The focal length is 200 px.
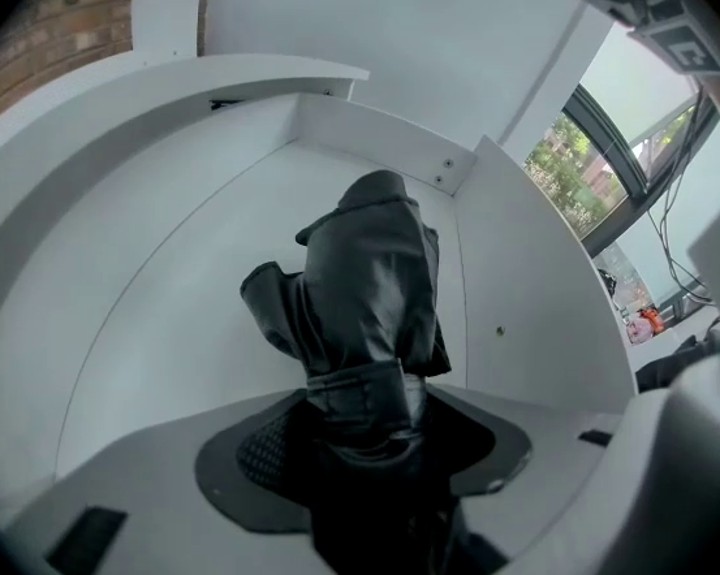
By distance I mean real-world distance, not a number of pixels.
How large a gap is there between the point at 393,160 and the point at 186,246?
0.303 meters

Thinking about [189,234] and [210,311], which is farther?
[189,234]

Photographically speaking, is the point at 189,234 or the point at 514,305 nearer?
the point at 514,305

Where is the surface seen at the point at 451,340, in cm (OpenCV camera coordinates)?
(7.5, 4.3, 15.0)

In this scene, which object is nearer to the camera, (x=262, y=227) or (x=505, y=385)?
(x=505, y=385)

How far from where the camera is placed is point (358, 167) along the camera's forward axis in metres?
0.270

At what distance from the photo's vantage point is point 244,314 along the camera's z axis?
0.128 metres

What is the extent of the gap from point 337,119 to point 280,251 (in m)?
0.256

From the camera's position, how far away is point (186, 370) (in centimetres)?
9.8

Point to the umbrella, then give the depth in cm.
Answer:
[371,302], 8.2 cm

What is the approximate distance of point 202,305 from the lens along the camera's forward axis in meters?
0.122

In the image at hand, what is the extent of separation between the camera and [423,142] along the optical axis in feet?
0.819

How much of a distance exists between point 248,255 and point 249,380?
10.0 cm

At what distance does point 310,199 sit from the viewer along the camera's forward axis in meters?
0.207

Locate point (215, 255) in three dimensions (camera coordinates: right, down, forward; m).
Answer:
(-0.124, -0.027, 0.146)

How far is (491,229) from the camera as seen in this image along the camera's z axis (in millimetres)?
169

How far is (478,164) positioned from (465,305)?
0.216 metres

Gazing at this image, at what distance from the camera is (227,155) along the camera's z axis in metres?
0.172
